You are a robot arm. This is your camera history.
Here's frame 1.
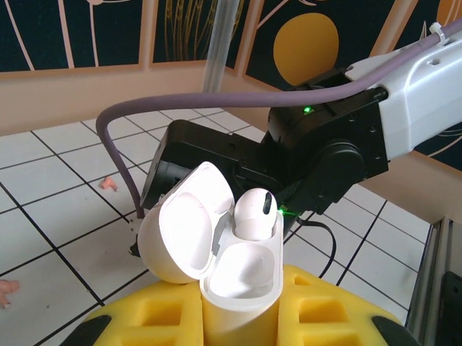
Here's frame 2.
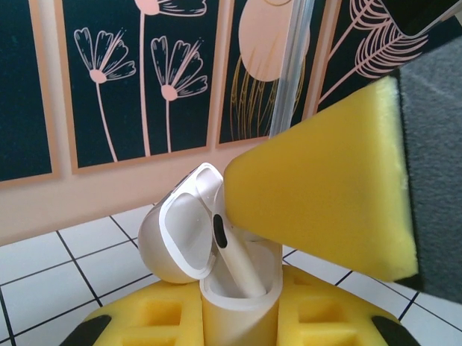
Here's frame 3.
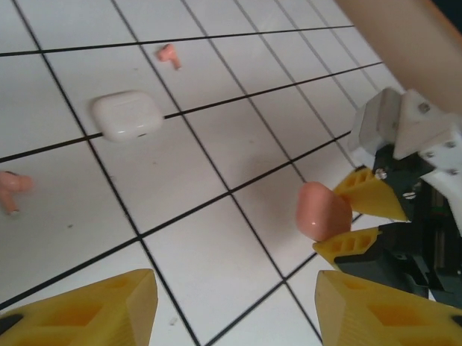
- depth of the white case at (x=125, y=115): 265 mm
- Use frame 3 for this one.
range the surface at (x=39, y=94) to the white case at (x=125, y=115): 76 mm
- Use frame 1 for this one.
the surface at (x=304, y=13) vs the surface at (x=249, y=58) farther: The surface at (x=249, y=58)
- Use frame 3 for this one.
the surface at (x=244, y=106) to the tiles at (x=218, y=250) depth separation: 99 mm
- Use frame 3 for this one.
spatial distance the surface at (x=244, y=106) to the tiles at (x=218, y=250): 183 mm
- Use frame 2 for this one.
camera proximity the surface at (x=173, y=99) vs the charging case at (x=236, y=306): The charging case at (x=236, y=306)
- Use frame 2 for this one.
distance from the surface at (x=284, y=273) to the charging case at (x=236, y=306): 18 mm
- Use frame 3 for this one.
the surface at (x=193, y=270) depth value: 247 mm
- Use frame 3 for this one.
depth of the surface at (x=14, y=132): 235 mm
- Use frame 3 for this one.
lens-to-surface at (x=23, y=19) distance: 284 mm
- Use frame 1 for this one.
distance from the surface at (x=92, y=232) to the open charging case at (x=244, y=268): 385 mm
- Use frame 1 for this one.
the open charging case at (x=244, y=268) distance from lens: 84 mm
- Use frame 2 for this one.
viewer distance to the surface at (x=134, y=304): 67 mm
